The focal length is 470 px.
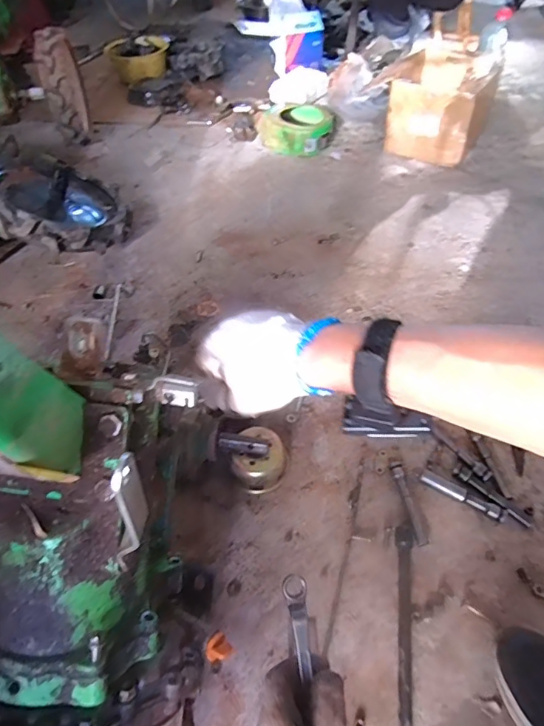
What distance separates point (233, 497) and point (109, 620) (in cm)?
35.9

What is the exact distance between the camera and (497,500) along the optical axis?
726 millimetres

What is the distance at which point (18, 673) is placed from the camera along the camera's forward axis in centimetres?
36.5

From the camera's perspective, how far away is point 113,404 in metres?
0.36

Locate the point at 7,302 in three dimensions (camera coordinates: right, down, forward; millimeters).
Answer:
(-581, -132, 1026)

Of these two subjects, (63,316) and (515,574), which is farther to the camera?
(63,316)

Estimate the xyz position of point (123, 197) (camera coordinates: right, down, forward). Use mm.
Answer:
(-407, -454, 1283)

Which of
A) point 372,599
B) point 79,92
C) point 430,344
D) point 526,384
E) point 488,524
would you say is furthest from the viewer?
point 79,92

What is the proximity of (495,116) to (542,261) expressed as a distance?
918 millimetres

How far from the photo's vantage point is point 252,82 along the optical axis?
190.1cm

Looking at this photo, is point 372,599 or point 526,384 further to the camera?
point 372,599

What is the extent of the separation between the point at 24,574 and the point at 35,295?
32.04 inches

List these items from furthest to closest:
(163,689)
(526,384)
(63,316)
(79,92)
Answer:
(79,92) > (63,316) > (163,689) > (526,384)

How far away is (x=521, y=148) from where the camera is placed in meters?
1.57

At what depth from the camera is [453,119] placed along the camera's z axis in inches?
53.63

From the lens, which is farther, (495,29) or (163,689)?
(495,29)

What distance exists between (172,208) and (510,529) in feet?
3.55

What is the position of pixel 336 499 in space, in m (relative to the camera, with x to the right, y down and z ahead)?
(0.102, 0.215, 0.736)

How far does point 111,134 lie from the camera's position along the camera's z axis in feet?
5.18

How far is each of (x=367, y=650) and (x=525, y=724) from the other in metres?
0.19

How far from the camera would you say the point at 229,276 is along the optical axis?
3.600 ft

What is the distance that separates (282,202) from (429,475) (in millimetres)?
890

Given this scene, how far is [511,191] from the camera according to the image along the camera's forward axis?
56.08 inches
